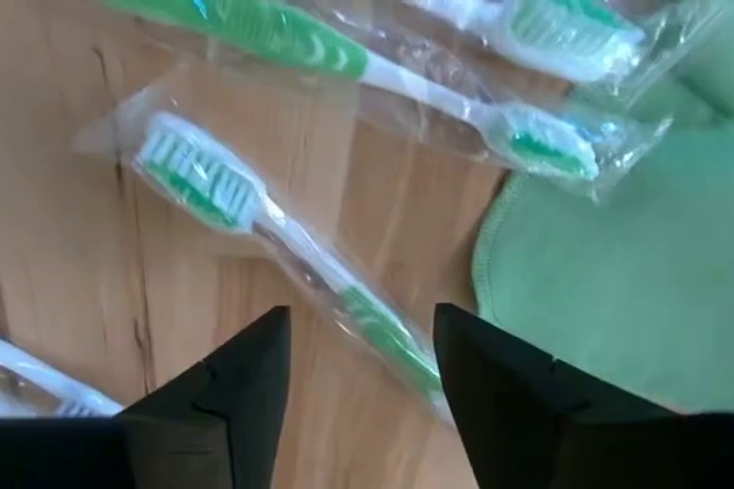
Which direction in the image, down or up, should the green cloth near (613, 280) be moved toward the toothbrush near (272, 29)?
Up.

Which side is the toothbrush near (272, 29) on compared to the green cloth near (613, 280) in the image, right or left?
Left.

